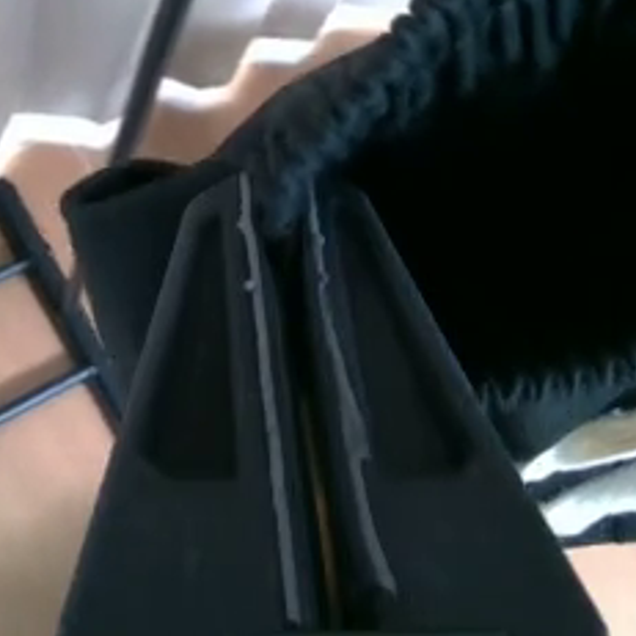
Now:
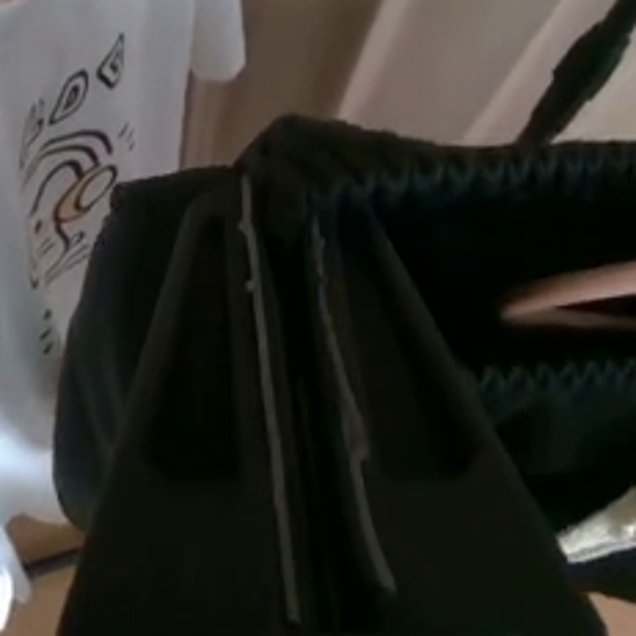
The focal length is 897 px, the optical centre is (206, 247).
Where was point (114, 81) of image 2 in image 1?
out of view
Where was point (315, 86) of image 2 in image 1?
out of view
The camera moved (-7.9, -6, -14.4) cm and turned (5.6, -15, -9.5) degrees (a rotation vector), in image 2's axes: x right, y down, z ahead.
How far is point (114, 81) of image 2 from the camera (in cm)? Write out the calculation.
In image 1: out of view, so can't triangulate
Estimated depth ≈ 54.3 cm
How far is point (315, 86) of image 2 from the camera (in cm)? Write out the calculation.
In image 1: out of view, so can't triangulate
Estimated depth ≈ 96.9 cm
